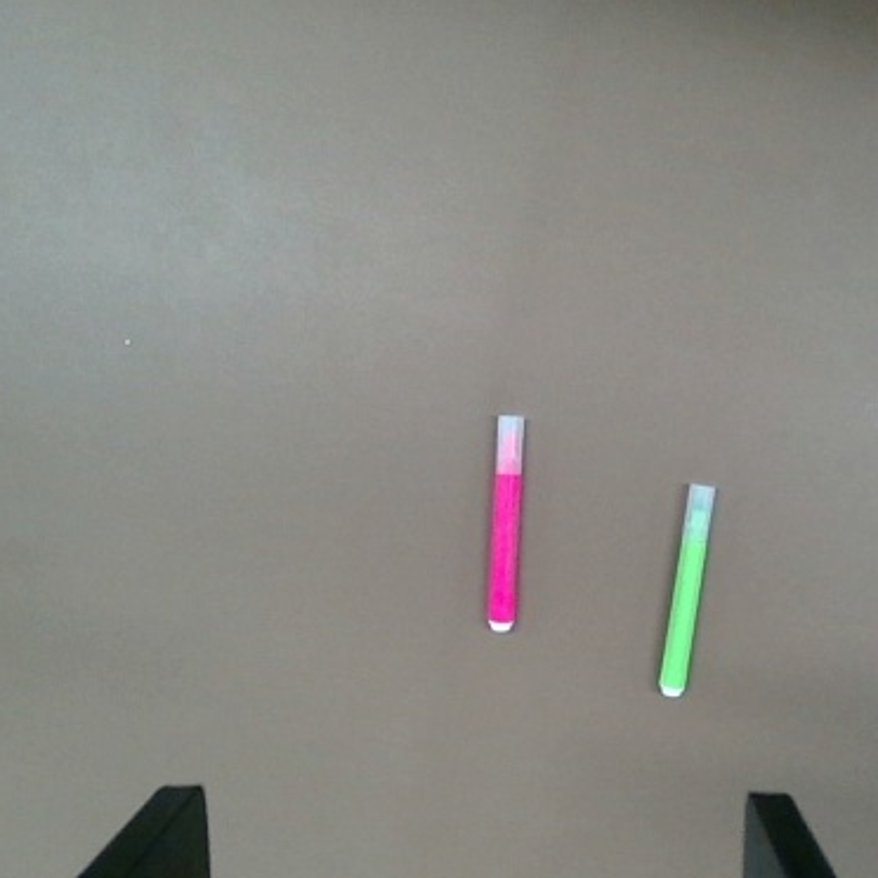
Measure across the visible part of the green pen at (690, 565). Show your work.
Actual size ≈ 13.2 cm
Endpoints: (671, 697), (702, 485)
Apparent size = √((702 − 671)² + (697 − 485)²) = 214 px
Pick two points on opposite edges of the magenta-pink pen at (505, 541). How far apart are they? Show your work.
Actual size ≈ 13.2 cm
Endpoints: (501, 631), (511, 417)
Apparent size = √((511 − 501)² + (631 − 417)²) = 214 px
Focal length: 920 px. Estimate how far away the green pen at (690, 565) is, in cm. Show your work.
Distance = focal length × actual size / apparent size = 920 × 13.2 / 214 = 56.7 cm
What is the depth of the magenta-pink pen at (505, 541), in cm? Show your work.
Distance = focal length × actual size / apparent size = 920 × 13.2 / 214 = 56.7 cm
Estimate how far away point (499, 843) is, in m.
0.58
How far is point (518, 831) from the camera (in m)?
0.58
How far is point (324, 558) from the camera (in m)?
0.57
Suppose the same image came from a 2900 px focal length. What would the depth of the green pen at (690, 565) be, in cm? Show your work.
Distance = focal length × actual size / apparent size = 2900 × 13.2 / 214 = 178.9 cm
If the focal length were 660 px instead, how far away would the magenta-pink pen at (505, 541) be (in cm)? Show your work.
Distance = focal length × actual size / apparent size = 660 × 13.2 / 214 = 40.7 cm
